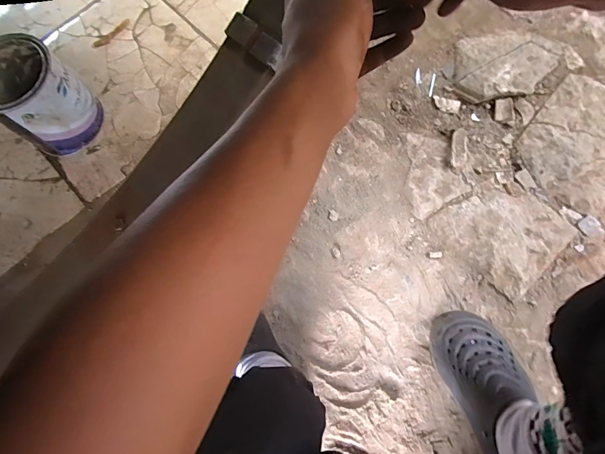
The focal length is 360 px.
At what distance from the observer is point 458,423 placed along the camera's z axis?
21.93 inches

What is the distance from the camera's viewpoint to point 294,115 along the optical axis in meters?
0.189

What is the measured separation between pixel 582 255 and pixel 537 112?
0.264m

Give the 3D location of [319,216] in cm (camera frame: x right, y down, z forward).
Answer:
(2.8, -1.8, 62.2)

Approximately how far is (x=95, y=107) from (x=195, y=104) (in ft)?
1.145

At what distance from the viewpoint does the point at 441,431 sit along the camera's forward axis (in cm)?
55.7

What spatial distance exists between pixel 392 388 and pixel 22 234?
0.670m

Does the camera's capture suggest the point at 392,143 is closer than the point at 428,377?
No

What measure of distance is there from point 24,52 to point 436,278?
0.768 metres

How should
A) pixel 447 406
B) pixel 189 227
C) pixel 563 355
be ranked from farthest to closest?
pixel 447 406 > pixel 563 355 > pixel 189 227

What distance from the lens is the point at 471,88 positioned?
2.225 ft

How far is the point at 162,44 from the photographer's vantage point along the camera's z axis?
69.4 centimetres

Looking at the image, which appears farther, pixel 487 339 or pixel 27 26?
pixel 27 26

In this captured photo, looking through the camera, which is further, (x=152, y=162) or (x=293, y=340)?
(x=293, y=340)

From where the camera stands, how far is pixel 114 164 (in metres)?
0.635

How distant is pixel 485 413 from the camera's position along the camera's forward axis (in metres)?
0.494

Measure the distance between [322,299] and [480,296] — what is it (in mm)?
260

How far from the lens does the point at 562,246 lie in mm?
610

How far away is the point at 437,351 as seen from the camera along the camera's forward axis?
0.567 metres

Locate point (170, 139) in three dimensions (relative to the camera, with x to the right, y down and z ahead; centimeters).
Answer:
(-15.4, -10.2, 40.7)

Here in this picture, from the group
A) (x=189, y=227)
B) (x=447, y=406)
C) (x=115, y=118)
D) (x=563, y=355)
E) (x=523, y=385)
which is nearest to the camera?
(x=189, y=227)

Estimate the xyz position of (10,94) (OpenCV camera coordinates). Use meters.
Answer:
(-0.492, -0.224, 0.580)

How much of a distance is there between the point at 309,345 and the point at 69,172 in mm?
523
